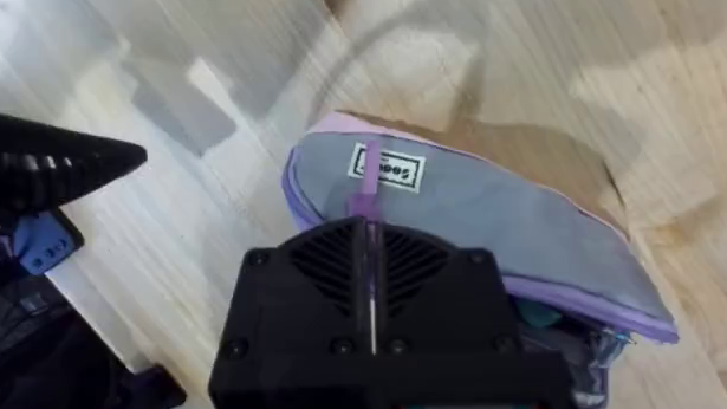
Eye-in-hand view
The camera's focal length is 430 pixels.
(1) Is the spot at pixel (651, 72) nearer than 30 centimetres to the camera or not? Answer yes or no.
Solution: yes
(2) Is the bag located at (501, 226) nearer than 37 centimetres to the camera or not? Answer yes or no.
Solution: yes
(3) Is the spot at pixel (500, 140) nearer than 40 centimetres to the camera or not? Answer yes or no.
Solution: yes
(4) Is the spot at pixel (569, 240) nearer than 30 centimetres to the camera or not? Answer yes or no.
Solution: yes
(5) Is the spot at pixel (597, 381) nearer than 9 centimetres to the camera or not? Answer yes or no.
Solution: no
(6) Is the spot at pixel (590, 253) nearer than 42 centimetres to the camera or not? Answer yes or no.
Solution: yes
